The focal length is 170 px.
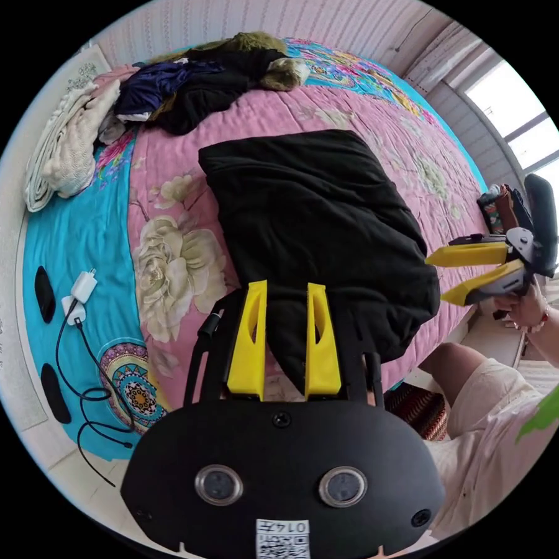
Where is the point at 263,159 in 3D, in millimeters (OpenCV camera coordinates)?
(-29, -204, 257)

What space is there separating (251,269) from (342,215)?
162 millimetres

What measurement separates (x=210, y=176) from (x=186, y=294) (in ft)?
0.650

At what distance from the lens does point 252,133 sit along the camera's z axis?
12.37 inches

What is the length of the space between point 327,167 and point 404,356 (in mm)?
411

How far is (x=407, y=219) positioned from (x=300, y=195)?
20.0 cm

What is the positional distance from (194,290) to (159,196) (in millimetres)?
203

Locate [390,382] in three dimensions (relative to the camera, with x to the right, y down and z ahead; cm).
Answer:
(23.7, 22.4, 28.8)

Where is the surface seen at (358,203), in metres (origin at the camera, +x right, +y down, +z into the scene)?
(0.132, -0.129, 0.259)

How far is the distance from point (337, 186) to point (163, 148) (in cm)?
39.7

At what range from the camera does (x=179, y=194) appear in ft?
0.920

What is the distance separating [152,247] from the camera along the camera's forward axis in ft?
0.866

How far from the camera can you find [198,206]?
11.16 inches

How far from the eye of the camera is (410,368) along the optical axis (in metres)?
0.303

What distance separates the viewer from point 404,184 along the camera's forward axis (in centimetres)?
38.1

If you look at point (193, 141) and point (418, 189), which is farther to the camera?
point (418, 189)

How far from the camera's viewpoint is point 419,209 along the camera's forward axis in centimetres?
37.4

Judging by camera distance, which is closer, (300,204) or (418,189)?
(300,204)

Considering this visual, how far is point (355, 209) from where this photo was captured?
10.02 inches

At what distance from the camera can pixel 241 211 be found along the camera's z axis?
10.23 inches

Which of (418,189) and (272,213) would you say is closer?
(272,213)
